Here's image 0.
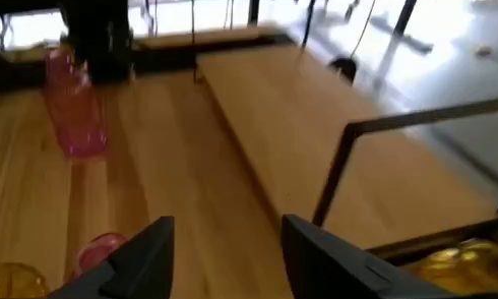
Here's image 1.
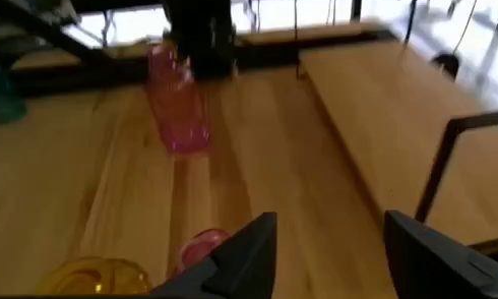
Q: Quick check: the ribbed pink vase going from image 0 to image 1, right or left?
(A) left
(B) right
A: (B)
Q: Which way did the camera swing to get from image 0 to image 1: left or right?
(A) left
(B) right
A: (A)
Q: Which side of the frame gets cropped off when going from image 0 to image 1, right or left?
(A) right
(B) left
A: (A)
